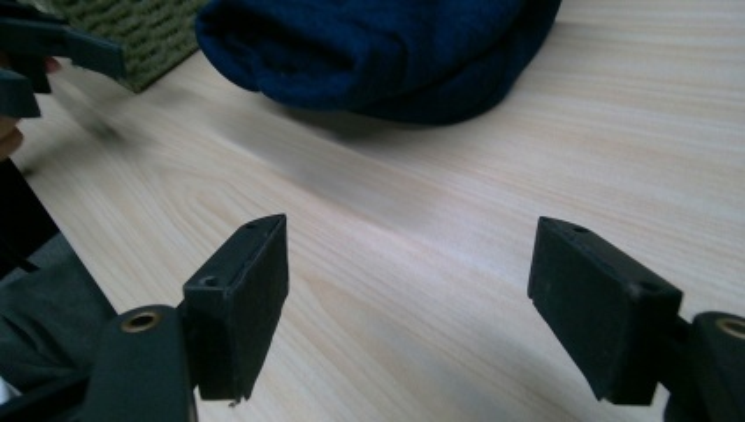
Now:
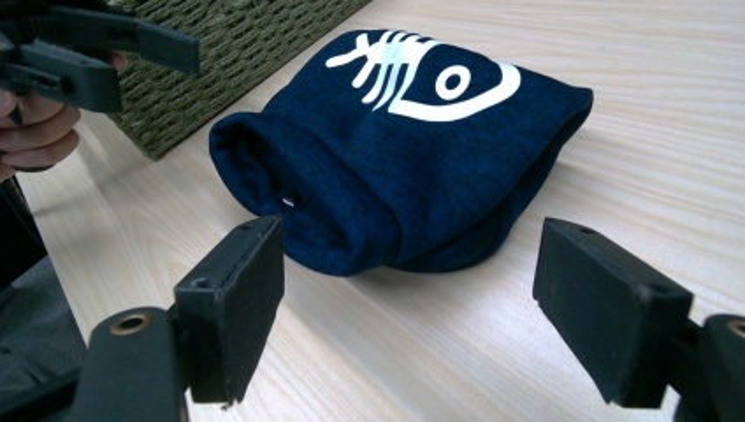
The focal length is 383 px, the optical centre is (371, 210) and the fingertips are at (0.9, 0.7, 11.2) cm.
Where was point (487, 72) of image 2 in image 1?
out of view
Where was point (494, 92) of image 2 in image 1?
out of view
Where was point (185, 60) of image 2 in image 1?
out of view
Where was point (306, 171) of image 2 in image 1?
[301, 20]
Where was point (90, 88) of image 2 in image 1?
out of view
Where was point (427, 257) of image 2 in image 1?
[435, 88]
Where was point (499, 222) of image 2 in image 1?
[506, 58]
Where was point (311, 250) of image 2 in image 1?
[312, 82]
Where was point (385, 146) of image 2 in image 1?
out of view
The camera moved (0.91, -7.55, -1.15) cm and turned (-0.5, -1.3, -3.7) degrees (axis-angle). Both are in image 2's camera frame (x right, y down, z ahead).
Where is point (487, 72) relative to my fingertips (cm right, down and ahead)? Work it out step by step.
Same point in image 1: out of view, so can't triangulate
Estimated depth ≈ 20.3 cm
Right of the camera = (x - centre x) · depth / focal length = (487 - 371) · 20.3 / 383 = 6.1 cm
Down from the camera = (y - centre y) · depth / focal length = (72 - 210) · 20.3 / 383 = -7.3 cm
Offset = (right, down, depth) - fingertips = (6.1, -7.3, 20.3) - (0.9, 0.7, 11.2) = (5.2, -8.0, 9.1) cm
Between the fingers? no
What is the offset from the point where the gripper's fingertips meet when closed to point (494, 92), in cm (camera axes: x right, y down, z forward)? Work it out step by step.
Same point in image 1: out of view, so can't triangulate
Estimated depth ≈ 19.6 cm
Right of the camera = (x - centre x) · depth / focal length = (494 - 371) · 19.6 / 383 = 6.3 cm
Down from the camera = (y - centre y) · depth / focal length = (92 - 210) · 19.6 / 383 = -6.0 cm
Offset = (right, down, depth) - fingertips = (6.3, -6.0, 19.6) - (0.9, 0.7, 11.2) = (5.4, -6.7, 8.4) cm
Between the fingers? no
